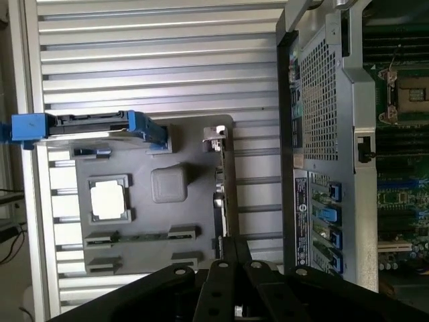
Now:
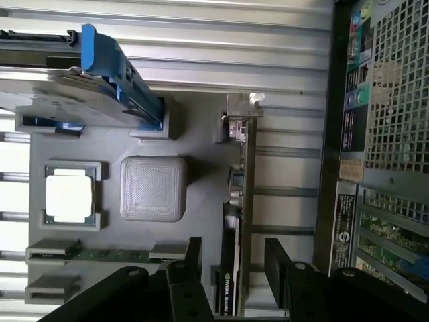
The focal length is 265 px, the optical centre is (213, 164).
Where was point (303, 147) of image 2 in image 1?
[268, 147]
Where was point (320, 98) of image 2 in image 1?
[276, 111]
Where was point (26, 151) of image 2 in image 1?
[73, 172]
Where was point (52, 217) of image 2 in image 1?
[97, 216]
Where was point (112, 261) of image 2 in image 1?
[142, 241]
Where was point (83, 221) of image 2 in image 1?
[119, 216]
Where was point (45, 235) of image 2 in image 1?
[93, 230]
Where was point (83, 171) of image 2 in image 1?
[115, 182]
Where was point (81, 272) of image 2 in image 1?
[121, 254]
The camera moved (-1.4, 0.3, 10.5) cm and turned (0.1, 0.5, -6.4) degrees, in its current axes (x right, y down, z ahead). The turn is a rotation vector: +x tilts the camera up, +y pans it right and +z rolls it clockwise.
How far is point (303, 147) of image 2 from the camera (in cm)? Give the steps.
Same point in image 1: (268, 147)
Lens distortion: small
Without the rotation = (268, 147) rotated by (-0.1, -0.5, 6.4) degrees = (267, 154)
Disparity in x = 267 - 303 = -36 px
Pixels from centre = 267 - 213 = 54 px
Depth = (focal length × move right - pixels from centre × move ahead) / disparity = (265 × (-1.4) - 54 × 10.5) / (-36) = (-371 - 567) / (-36) = -938 / (-36) = 26.1 cm
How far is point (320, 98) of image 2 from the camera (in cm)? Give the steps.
Same point in image 1: (276, 111)
Lens distortion: small
Without the rotation = (276, 111) rotated by (-0.1, -0.5, 6.4) degrees = (279, 119)
Disparity in x = 279 - 320 = -41 px
Pixels from centre = 279 - 213 = 66 px
Depth = (focal length × move right - pixels from centre × move ahead) / disparity = (265 × (-1.4) - 66 × 10.5) / (-41) = (-371 - 693) / (-41) = -1064 / (-41) = 26.0 cm
